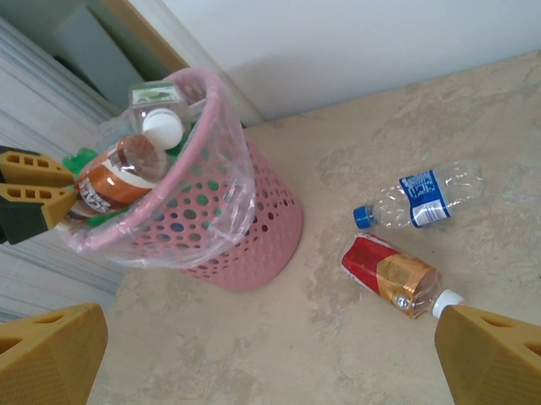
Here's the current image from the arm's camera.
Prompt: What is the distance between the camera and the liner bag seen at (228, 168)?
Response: 357 mm

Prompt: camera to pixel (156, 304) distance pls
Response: 637 mm

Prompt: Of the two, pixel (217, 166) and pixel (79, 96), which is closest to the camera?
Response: pixel (217, 166)

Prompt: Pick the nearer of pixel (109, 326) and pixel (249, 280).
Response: pixel (249, 280)

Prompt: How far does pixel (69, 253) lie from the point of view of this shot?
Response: 732 mm

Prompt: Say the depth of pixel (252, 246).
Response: 437 mm

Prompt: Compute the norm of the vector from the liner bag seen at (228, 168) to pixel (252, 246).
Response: 126 mm

